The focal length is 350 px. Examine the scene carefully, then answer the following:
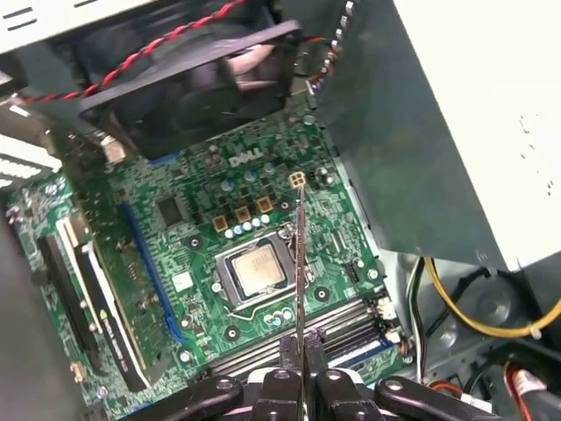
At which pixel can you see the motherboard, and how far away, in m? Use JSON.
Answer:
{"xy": [202, 228], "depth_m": 0.269}

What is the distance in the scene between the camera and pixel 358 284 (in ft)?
0.901

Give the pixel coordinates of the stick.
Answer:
(299, 264)

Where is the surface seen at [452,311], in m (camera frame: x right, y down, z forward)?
(0.122, 0.068, 0.242)

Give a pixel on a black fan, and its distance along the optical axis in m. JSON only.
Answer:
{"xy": [194, 79], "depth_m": 0.154}

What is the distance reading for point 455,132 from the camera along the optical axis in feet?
0.447

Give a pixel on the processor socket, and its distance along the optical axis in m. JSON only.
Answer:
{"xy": [255, 273], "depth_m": 0.264}

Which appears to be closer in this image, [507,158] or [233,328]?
[507,158]

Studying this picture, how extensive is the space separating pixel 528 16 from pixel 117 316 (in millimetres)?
242

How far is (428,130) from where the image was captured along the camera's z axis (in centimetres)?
15.0

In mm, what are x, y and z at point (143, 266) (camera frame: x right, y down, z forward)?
(-97, 36, 246)

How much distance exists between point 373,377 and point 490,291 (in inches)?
4.89

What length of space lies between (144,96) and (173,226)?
0.132 metres

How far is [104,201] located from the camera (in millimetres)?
227

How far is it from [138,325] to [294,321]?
11.6cm

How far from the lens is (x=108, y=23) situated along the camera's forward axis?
12.4 centimetres

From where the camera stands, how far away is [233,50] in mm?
129

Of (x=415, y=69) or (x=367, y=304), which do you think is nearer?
(x=415, y=69)

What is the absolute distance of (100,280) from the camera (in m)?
0.194

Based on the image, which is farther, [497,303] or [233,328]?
[497,303]

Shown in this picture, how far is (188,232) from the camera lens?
0.268 meters
